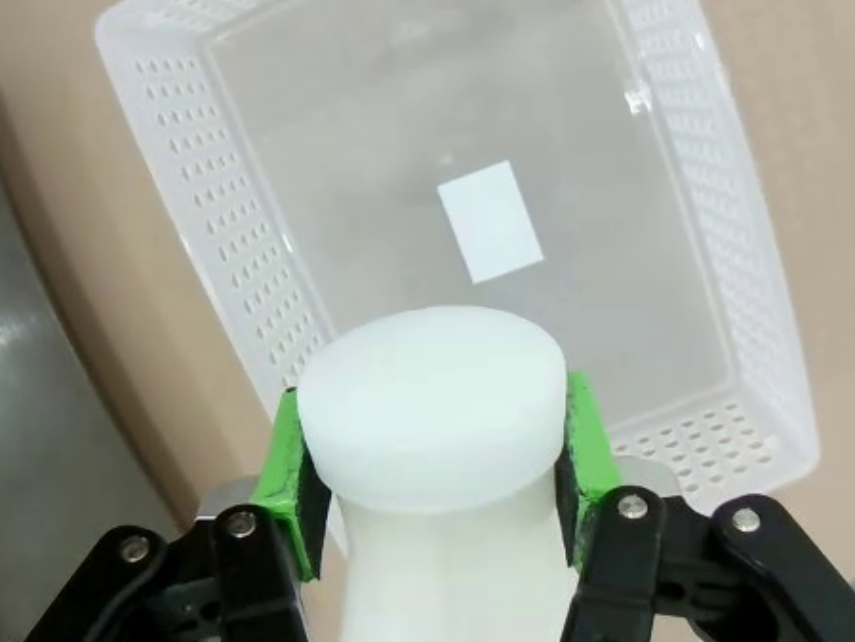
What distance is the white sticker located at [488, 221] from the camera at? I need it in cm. I'd estimate 32.1 centimetres.
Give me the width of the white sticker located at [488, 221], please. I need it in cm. Maybe 3.6 centimetres.
